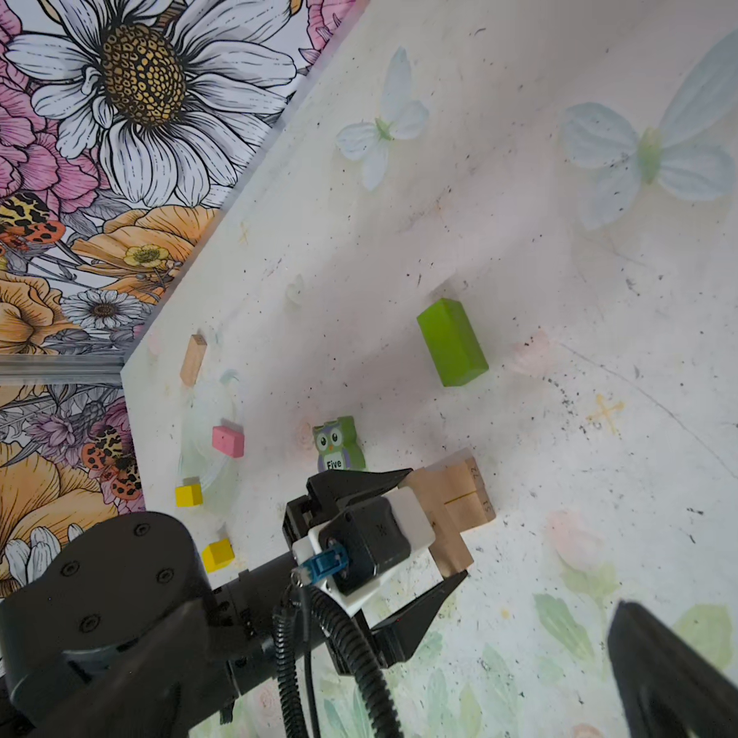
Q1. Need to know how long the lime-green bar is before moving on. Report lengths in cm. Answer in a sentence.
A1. I'd say 6.5 cm.

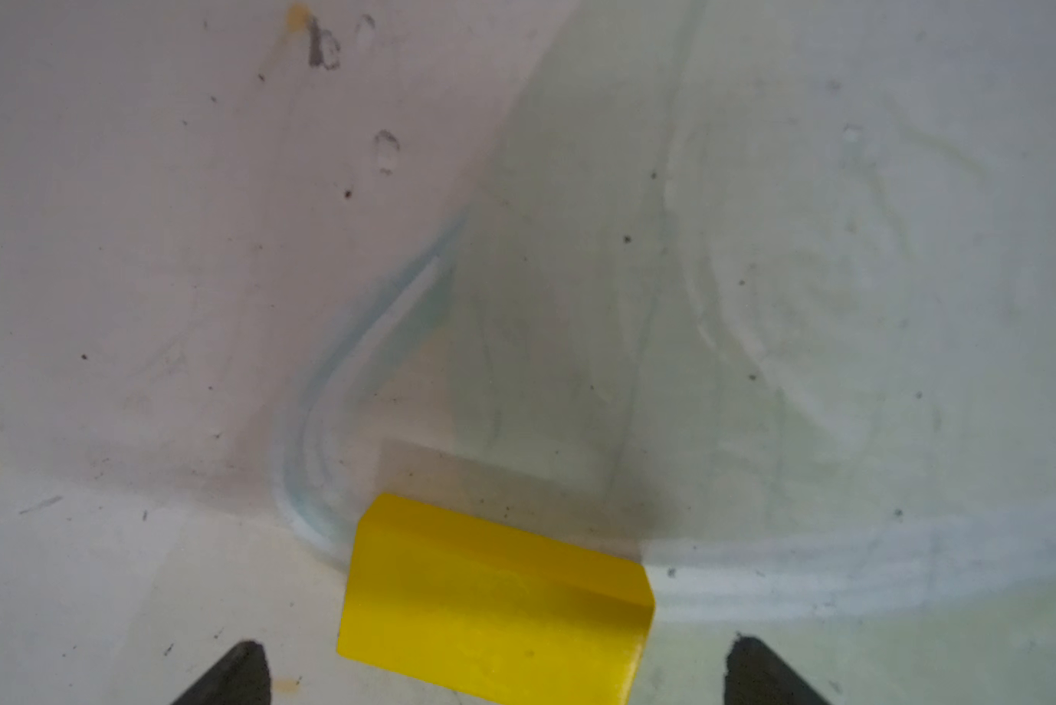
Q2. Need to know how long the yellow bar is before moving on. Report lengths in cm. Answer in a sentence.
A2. I'd say 6.0 cm.

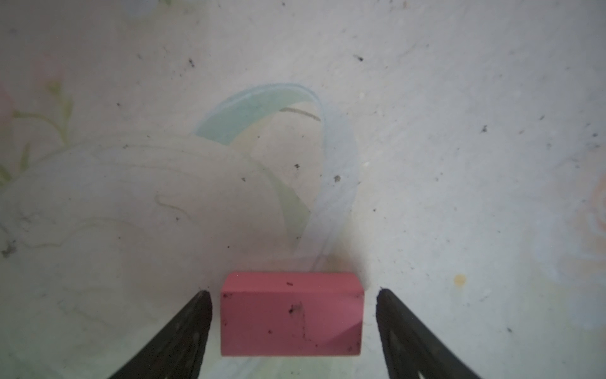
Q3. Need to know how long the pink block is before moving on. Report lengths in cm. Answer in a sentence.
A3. I'd say 6.0 cm.

